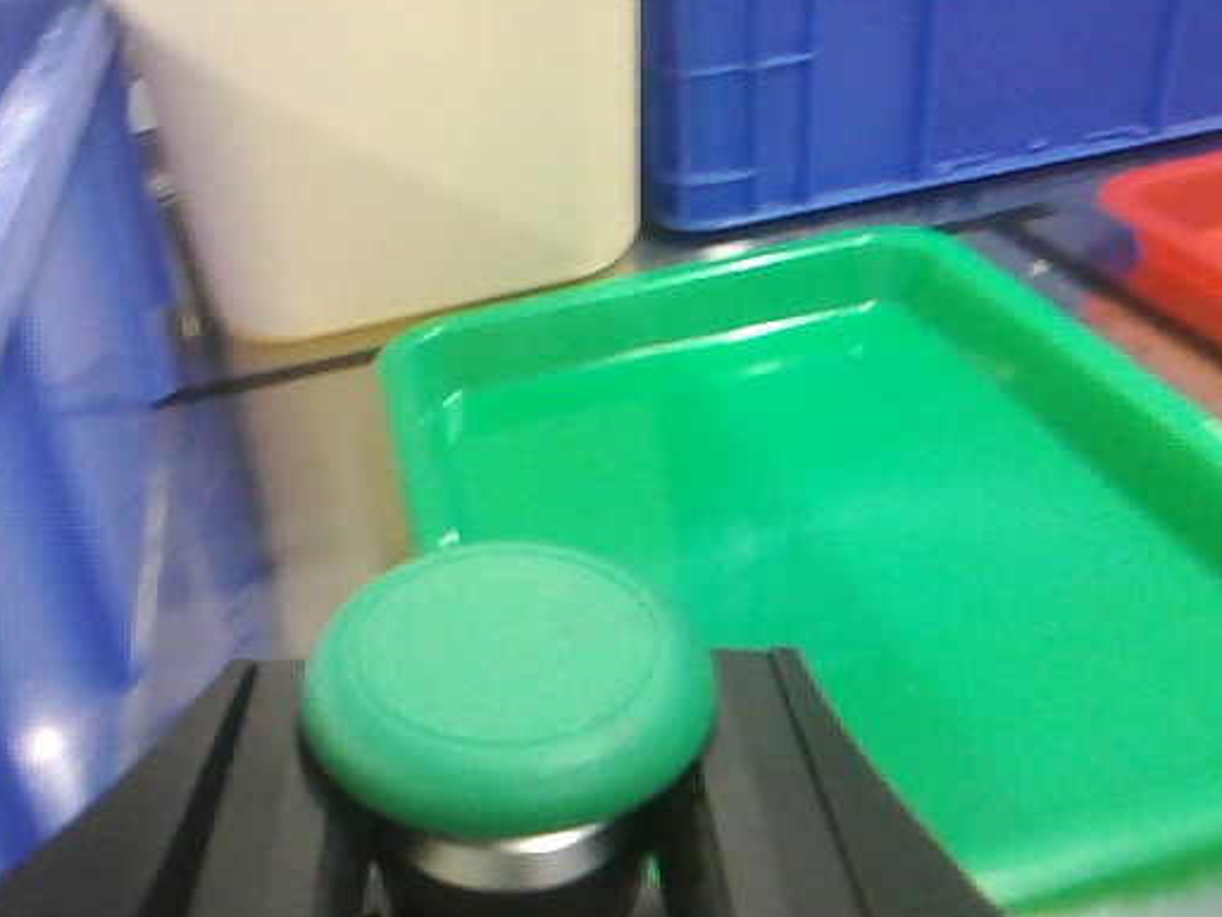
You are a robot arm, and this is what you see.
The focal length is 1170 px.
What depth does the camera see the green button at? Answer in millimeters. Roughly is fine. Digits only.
106
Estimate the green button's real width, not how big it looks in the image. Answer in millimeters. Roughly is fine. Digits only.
37
